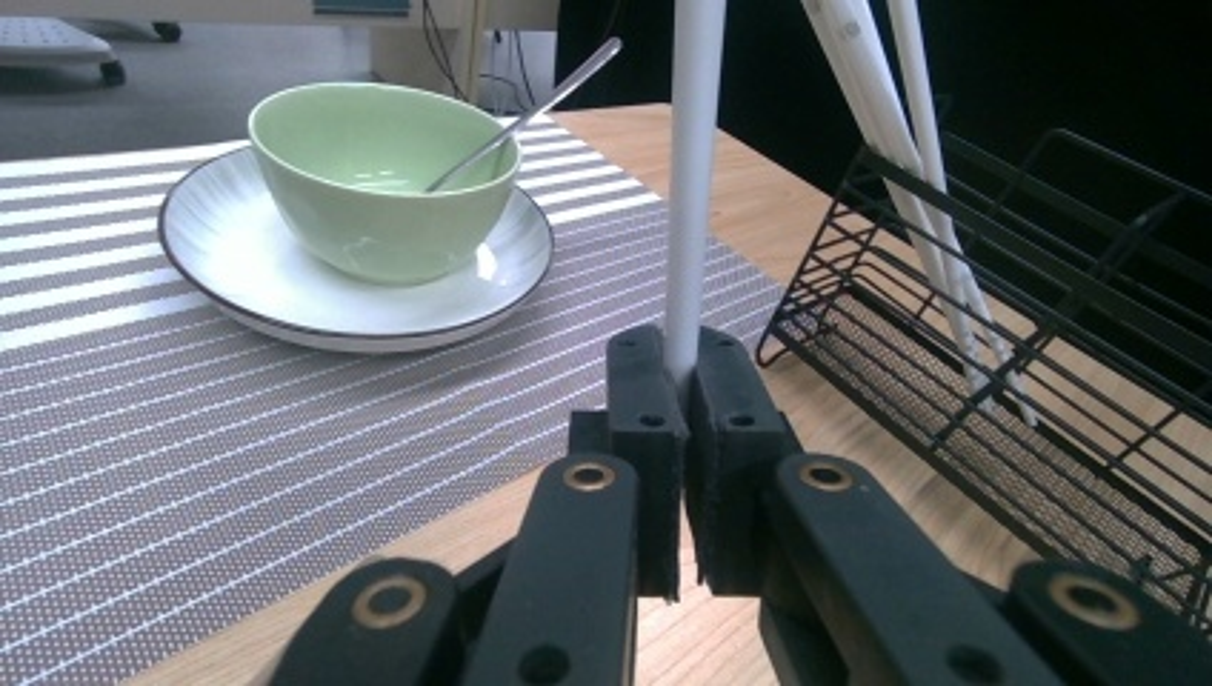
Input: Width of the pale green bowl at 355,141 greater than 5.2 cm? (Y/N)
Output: Y
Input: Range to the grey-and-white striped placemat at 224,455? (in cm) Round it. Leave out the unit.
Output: 23
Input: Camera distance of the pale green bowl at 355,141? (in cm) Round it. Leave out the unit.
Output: 33
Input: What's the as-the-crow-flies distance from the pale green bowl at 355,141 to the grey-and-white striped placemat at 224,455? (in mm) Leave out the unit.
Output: 181
